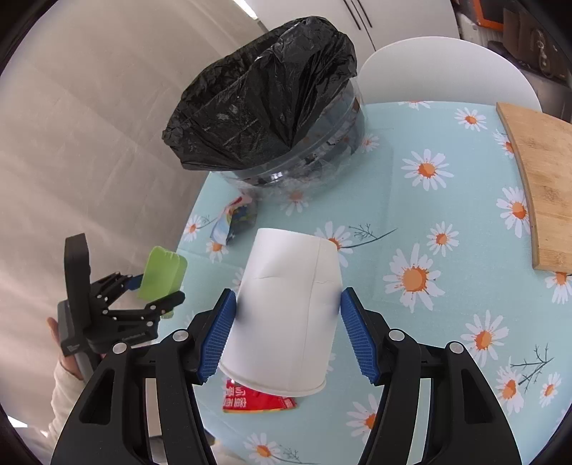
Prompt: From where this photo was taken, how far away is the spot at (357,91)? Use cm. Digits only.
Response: 20.7

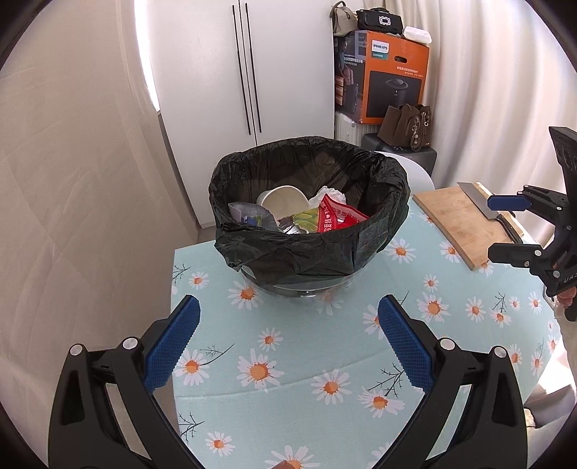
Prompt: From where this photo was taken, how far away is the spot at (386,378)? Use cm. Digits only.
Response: 24.6

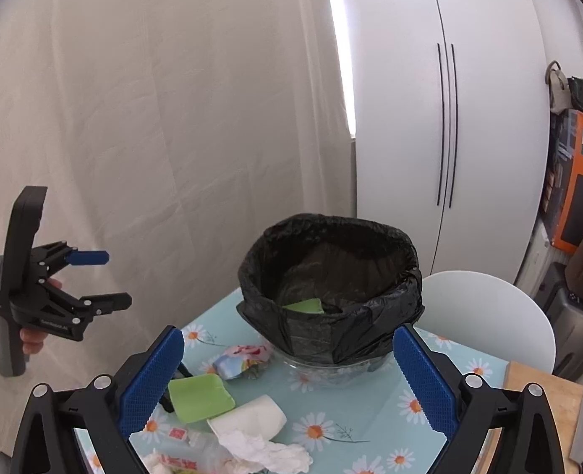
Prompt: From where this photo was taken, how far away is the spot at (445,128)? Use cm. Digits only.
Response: 94.8

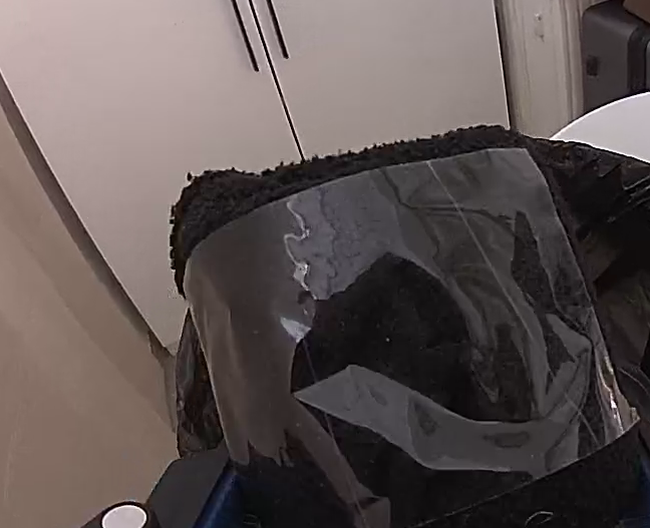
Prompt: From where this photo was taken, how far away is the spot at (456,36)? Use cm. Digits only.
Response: 125.0

